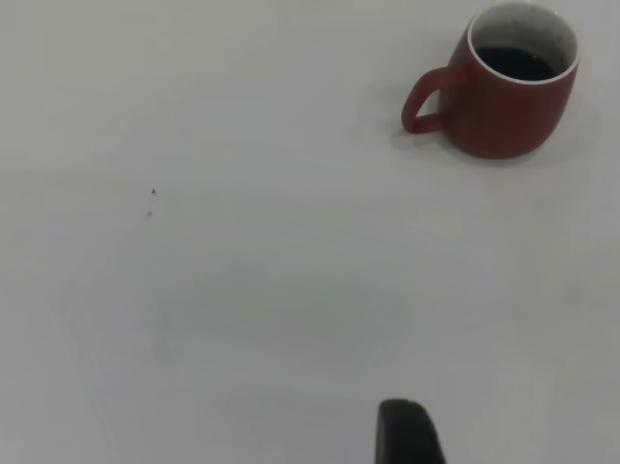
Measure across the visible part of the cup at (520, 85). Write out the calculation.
True size ≈ 9.0 cm
Edge pixels: (450, 60), (567, 103)
Apparent size = √((567 - 450)² + (103 - 60)²) = 125 px
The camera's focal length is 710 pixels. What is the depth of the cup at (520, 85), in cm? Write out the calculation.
Depth = focal length · true size / apparent size = 710 · 9.0 / 125 = 51.1 cm
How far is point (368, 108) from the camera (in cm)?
60.1
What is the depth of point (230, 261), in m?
0.544
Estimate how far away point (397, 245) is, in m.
0.545
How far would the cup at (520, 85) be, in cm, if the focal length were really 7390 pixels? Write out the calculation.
Depth = focal length · true size / apparent size = 7390 · 9.0 / 125 = 532.1 cm
